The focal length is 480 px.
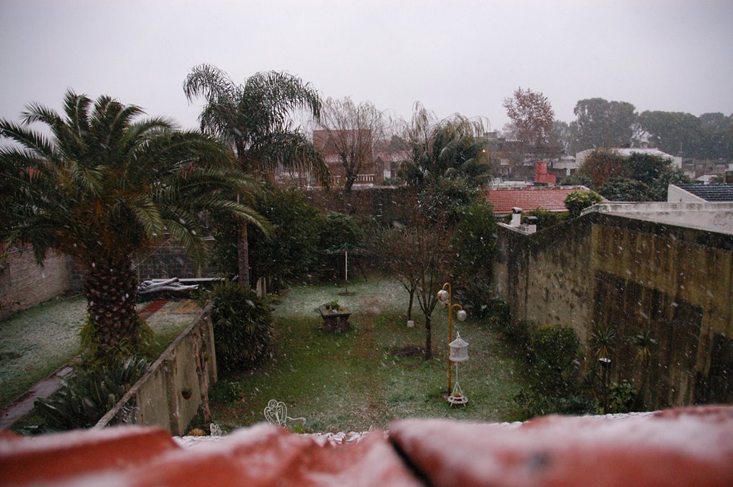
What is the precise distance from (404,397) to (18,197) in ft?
24.9

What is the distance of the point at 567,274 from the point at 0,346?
44.1 feet

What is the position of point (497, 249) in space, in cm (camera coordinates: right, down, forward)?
(413, 20, 1519)

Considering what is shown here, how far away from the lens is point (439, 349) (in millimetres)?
12469

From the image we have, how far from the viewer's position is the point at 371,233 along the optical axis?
20656mm

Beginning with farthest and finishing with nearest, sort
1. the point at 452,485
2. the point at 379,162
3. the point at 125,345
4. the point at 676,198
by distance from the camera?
the point at 379,162 > the point at 676,198 > the point at 125,345 > the point at 452,485

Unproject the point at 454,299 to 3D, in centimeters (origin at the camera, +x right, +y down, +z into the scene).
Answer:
(287, 183, 1556)

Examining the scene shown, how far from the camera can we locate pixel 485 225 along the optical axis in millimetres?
15266

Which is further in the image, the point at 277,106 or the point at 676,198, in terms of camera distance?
the point at 676,198

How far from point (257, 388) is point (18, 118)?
6543mm

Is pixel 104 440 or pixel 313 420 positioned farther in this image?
pixel 313 420

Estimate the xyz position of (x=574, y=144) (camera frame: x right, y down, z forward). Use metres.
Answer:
(24.88, -11.82, 57.41)

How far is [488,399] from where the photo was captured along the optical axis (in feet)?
31.5

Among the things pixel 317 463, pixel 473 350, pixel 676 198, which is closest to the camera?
pixel 317 463

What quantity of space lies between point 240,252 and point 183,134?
17.2 feet

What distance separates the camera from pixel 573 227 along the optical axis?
10141 mm

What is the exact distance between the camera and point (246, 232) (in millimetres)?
13477

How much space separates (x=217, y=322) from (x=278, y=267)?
370cm

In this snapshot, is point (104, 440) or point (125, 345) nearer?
point (104, 440)

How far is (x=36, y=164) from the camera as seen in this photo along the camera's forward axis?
25.3ft

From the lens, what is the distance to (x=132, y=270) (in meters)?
8.71

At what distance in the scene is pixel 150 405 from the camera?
6578 mm

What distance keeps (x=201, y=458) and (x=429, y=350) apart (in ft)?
38.9
